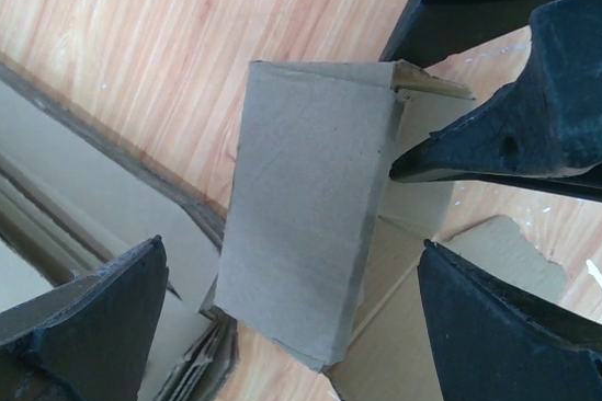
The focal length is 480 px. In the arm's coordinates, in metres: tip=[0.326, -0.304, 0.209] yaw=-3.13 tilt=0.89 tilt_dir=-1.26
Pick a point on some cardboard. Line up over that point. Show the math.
Cardboard: at (334, 115)
Where the gripper would land: (297, 244)
Offset right in the image ≈ 0.012 m
Offset up in the image ≈ 0.042 m
Image right, in the arm's axes = (cos(yaw), sin(yaw)) = (cos(-3.13), sin(-3.13)) = (-1.000, -0.012)
Image up, in the arm's axes = (-sin(yaw), cos(yaw)) = (0.012, -1.000)
Move = offset right · image right + offset up · image up = 0.012 · (-1.000, -0.012) + 0.042 · (0.012, -1.000) = (-0.011, -0.042) m
Goal = tip + move = (0.326, -0.304) + (-0.011, -0.042) = (0.315, -0.346) m
Length of the move = √((-0.011)² + (-0.042)²) = 0.043 m
Already lined up (within 0.02 m)? 0.043 ≥ 0.02, so no
